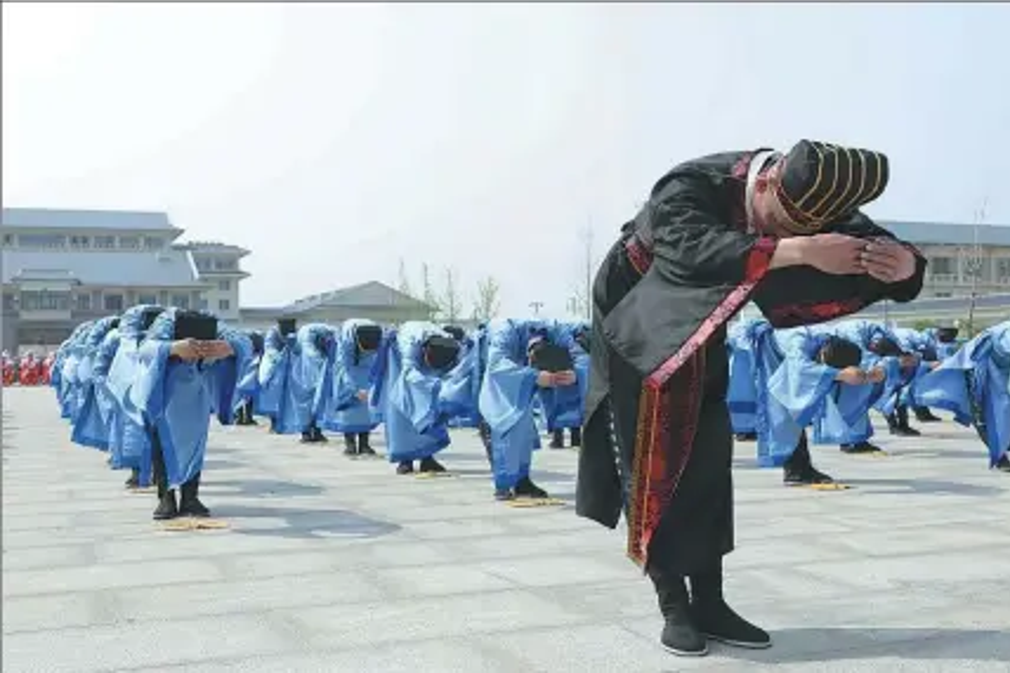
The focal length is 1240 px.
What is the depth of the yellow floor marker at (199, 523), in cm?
688.7
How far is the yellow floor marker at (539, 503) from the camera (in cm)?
772.3
